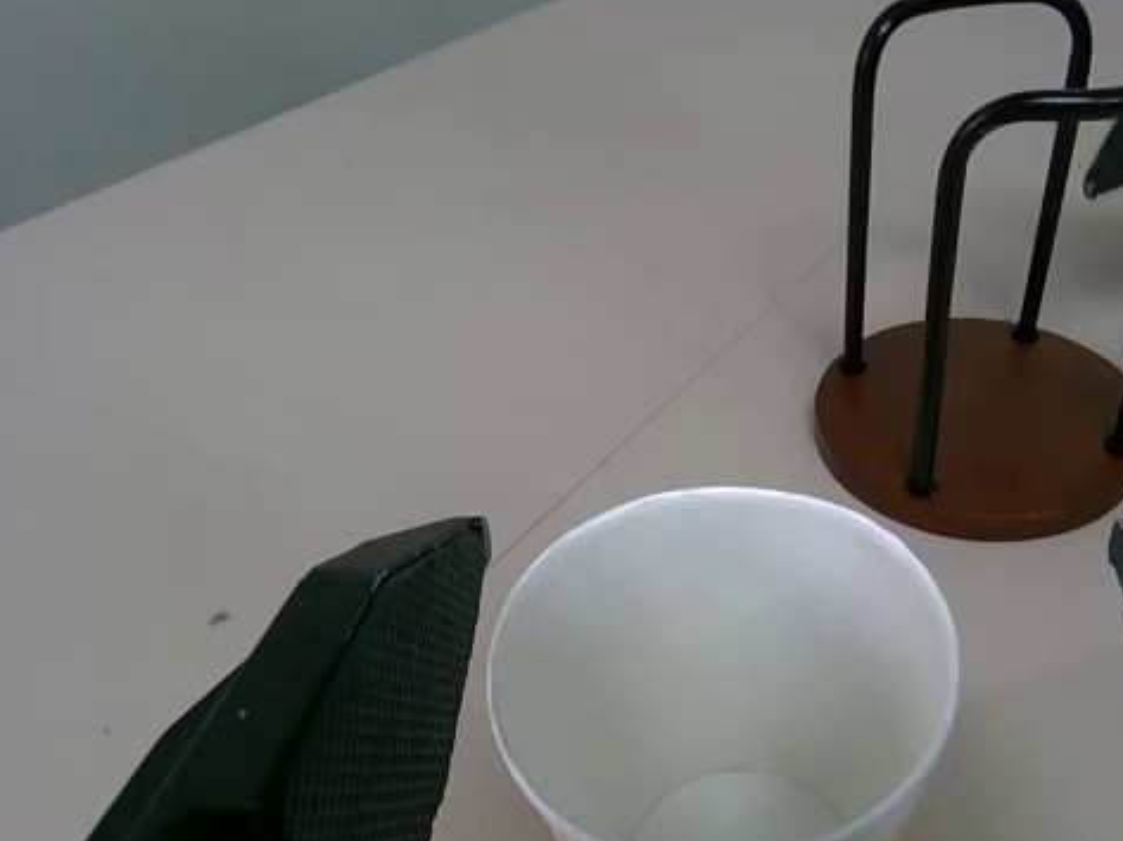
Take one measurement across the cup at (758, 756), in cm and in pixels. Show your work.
Physical span ≈ 7.0 cm
Edge pixels: (491, 655), (908, 814)
Span in pixels = √((908 - 491)² + (814 - 655)²) = 446 px
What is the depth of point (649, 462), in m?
0.316
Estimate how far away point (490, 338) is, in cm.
38.0
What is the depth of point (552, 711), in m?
0.167
